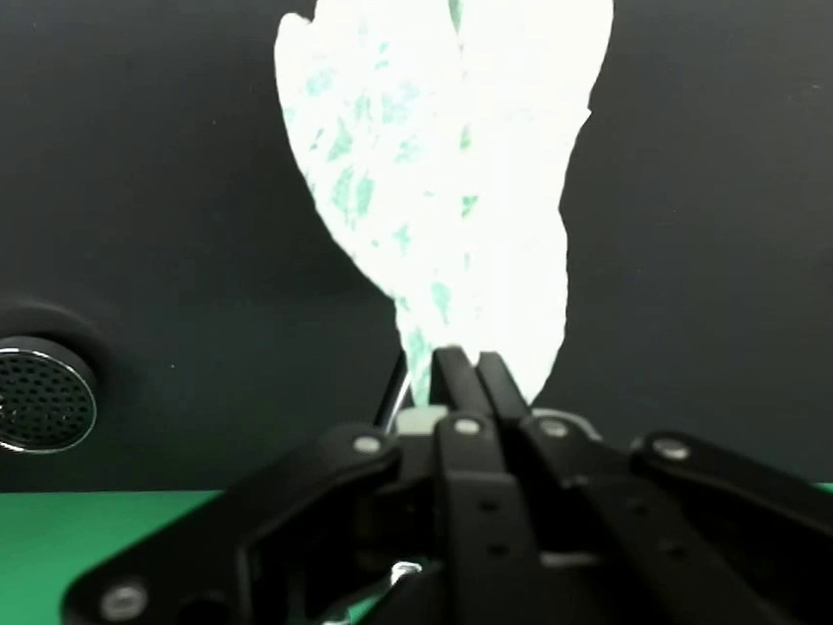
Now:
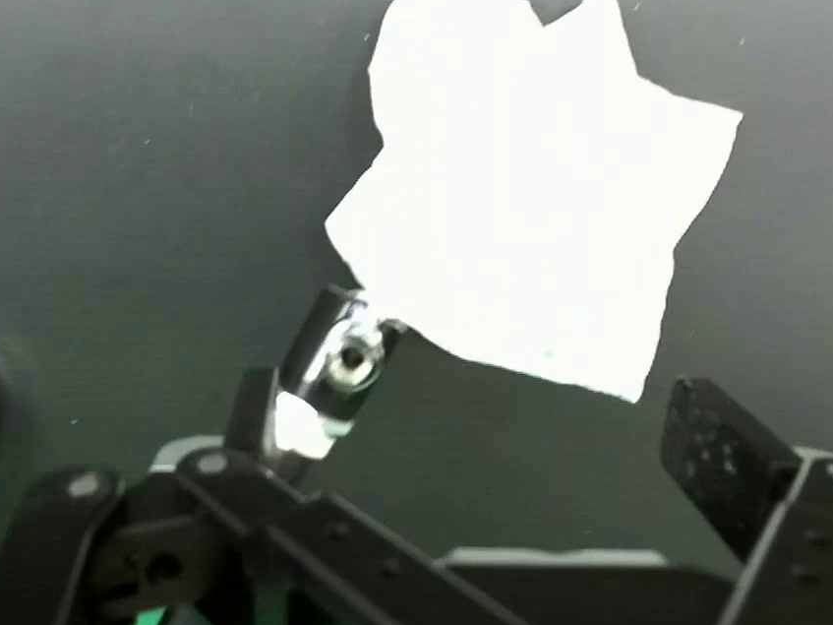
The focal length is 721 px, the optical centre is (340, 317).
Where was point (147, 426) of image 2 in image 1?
[235, 359]
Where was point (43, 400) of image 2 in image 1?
[143, 353]
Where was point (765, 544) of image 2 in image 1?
on the gripper
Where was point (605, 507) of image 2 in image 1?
[616, 357]
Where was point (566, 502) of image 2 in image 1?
[585, 358]
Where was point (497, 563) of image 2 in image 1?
on the gripper
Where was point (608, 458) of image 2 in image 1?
[616, 318]
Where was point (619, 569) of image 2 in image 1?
on the gripper
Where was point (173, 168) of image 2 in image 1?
[239, 141]
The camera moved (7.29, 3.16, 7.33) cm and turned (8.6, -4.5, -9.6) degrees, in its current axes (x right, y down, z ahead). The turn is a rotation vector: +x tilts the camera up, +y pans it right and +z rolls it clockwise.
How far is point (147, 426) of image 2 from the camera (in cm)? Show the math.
Same point in image 1: (235, 359)
Lens distortion: small
Without the rotation = (235, 359) rotated by (-8.6, 4.5, 9.6) degrees = (276, 454)
Parallax in x = 276 - 147 = 129 px
Pixels from centre = 276 - 340 = -64 px
Depth = (focal length * move right - pixels from centre * move ahead) / parallax = (721 * 7.29 - (-64) * 7.33) / 129 = (5256.09 - (-469.12)) / 129 = 5725.21 / 129 = 44.4 cm
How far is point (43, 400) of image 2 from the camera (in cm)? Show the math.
Same point in image 1: (143, 353)
Lens distortion: small
Without the rotation = (143, 353) rotated by (-8.6, 4.5, 9.6) degrees = (188, 432)
Parallax in x = 188 - 43 = 145 px
Pixels from centre = 188 - 340 = -152 px
Depth = (focal length * move right - pixels from centre * move ahead) / parallax = (721 * 7.29 - (-152) * 7.33) / 145 = (5256.09 - (-1114.16)) / 145 = 6370.25 / 145 = 43.9 cm
